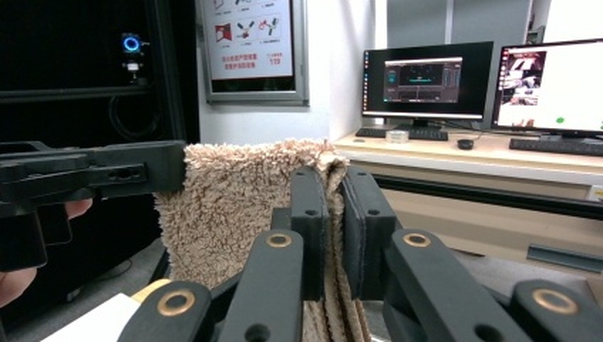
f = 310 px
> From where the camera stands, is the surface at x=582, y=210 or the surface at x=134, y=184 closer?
The surface at x=134, y=184 is the nearer one.
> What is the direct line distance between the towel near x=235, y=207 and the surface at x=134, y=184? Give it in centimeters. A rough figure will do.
I'd say 5 cm.
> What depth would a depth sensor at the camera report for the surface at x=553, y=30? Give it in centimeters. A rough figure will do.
Maybe 196 cm.
